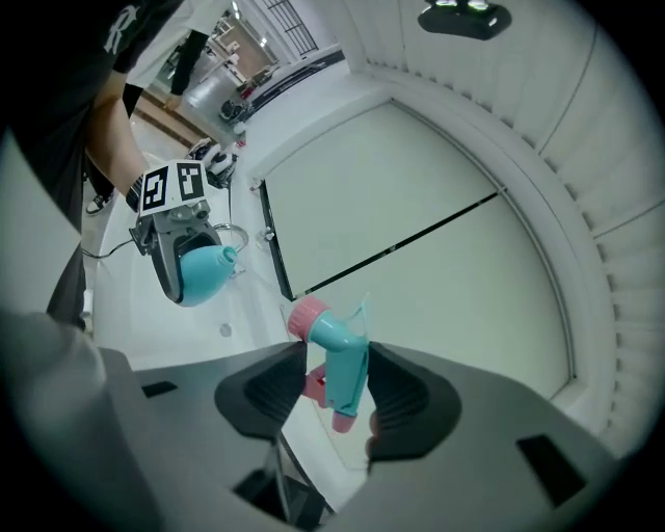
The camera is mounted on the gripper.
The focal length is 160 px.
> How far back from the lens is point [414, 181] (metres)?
1.146
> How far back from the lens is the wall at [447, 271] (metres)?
0.931
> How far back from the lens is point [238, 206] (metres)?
1.627
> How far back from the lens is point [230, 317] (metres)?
0.537
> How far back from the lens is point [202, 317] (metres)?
0.454
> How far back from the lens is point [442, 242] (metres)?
0.980
